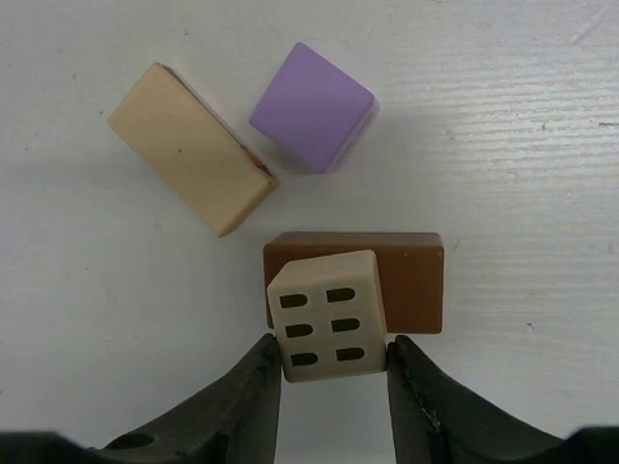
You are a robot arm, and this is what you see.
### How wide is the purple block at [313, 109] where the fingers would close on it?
My estimate is 1.2 inches.

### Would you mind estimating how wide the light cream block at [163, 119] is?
Approximately 1.1 inches.

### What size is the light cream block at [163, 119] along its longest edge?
Around 2.4 inches long.

